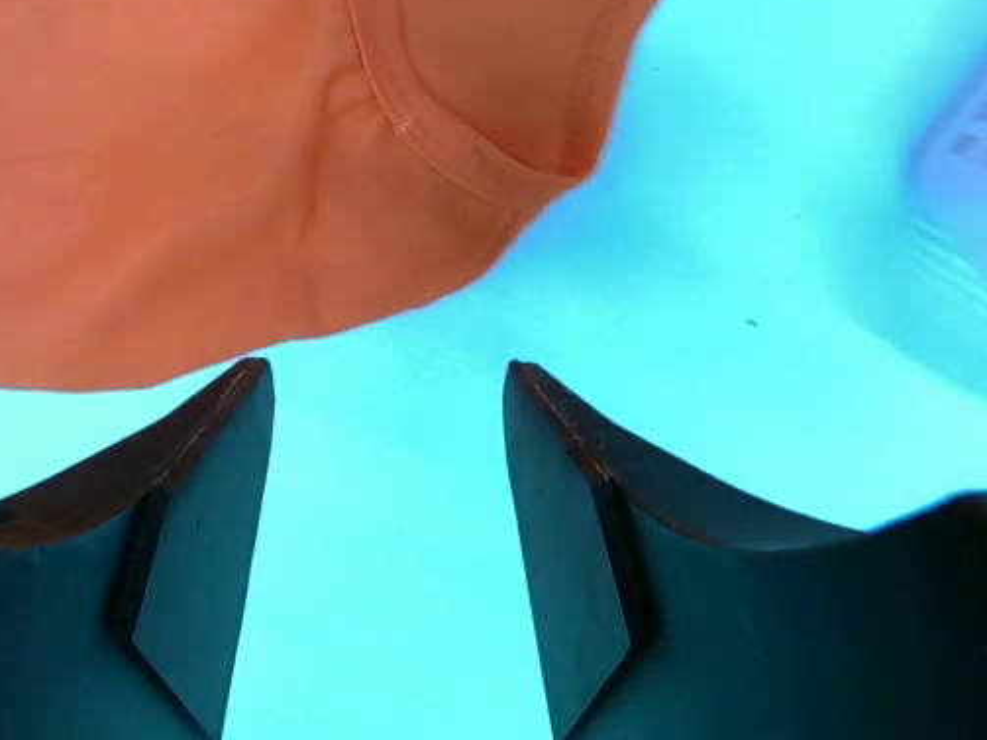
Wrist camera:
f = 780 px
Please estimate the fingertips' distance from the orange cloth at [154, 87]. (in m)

0.103

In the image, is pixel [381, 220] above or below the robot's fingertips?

above

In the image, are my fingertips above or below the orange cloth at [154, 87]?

below

